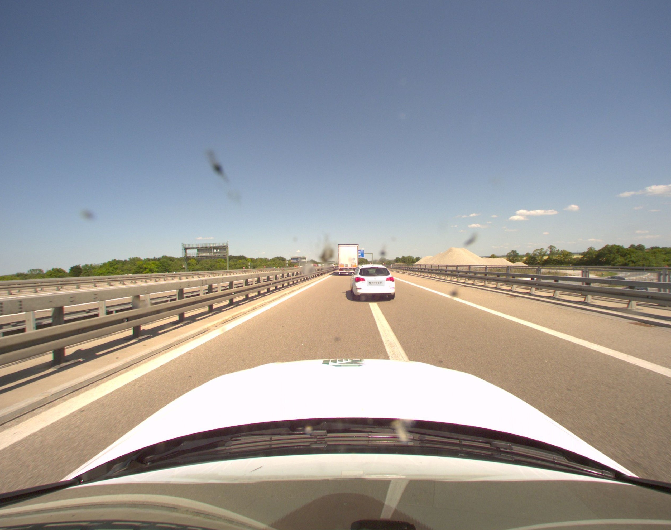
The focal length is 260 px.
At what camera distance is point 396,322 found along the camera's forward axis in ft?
21.3

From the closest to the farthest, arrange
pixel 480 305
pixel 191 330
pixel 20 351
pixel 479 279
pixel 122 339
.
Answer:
pixel 20 351 < pixel 122 339 < pixel 191 330 < pixel 480 305 < pixel 479 279

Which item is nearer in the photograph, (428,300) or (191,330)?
(191,330)

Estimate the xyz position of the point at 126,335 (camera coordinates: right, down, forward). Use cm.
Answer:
(-435, 145, 544)

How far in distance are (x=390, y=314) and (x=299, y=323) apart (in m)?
2.74

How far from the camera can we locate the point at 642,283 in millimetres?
6808

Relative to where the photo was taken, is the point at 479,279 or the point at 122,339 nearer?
the point at 122,339

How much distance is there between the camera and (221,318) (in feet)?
23.4

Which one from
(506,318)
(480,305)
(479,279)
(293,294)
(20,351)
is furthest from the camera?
(479,279)

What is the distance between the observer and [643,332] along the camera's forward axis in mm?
5198

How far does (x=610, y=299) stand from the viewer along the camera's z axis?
28.0 feet

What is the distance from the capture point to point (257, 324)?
6.64 metres

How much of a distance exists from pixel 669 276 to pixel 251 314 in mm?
12045

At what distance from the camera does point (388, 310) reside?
27.1 ft

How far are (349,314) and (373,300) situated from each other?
2766 mm

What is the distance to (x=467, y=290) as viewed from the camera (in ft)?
44.5

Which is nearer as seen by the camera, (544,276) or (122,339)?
(122,339)

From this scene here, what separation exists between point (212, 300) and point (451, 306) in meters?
7.63

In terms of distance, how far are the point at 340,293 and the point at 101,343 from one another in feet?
31.3

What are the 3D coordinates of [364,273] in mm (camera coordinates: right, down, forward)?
(1094, 308, 9615)

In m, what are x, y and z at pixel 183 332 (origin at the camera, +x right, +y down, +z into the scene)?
(-3.28, 1.45, 5.62)

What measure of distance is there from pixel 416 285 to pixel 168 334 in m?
14.4

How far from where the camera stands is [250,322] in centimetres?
681
